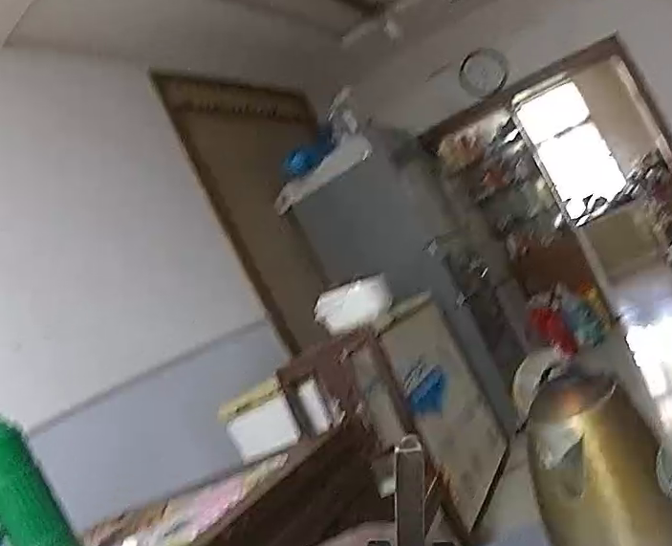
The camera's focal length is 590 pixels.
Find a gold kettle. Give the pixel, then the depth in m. (610, 489), 0.45m
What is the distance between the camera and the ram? No ram in view, so I can't say.
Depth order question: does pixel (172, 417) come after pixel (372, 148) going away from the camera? No.
